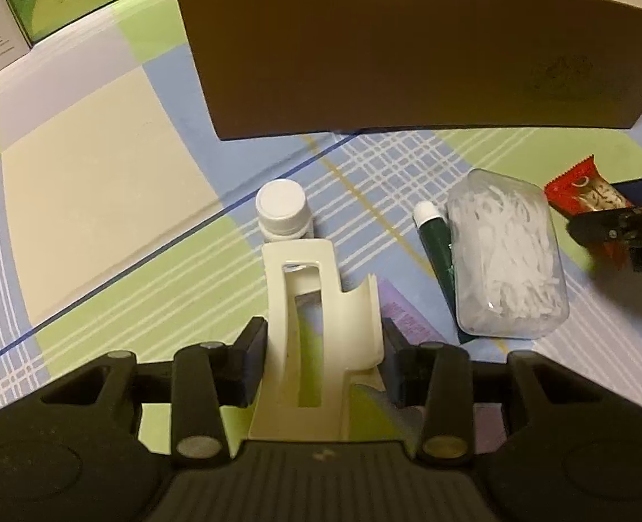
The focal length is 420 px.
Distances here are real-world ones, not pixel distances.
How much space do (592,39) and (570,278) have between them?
0.149 metres

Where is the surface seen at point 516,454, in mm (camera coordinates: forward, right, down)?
(58, 31, 32)

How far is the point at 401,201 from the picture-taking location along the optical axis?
0.248 metres

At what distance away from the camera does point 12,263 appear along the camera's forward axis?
22.8 cm

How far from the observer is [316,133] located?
270mm

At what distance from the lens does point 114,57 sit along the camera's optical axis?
1.025 feet

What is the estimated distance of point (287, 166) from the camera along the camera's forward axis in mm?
259

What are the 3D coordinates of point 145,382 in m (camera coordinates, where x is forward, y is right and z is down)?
(0.088, -0.040, 0.028)

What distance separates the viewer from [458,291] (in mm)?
194

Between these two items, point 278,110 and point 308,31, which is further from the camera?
point 278,110

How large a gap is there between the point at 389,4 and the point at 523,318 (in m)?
0.166

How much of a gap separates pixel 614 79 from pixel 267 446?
308 mm

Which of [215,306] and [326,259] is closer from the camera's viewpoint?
[326,259]

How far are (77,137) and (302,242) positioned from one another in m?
0.223

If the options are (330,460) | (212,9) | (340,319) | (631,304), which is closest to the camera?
(330,460)

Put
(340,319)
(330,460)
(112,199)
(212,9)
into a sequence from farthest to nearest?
(112,199), (212,9), (340,319), (330,460)

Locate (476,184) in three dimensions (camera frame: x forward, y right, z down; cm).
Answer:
(20.9, 8.3, -3.9)

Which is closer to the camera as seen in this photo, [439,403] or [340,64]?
[439,403]

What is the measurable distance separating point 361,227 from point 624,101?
0.230 metres

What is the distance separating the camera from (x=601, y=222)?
19.5 centimetres

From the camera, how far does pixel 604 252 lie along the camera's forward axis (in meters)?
0.225

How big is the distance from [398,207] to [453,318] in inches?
2.92

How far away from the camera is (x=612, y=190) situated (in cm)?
21.4
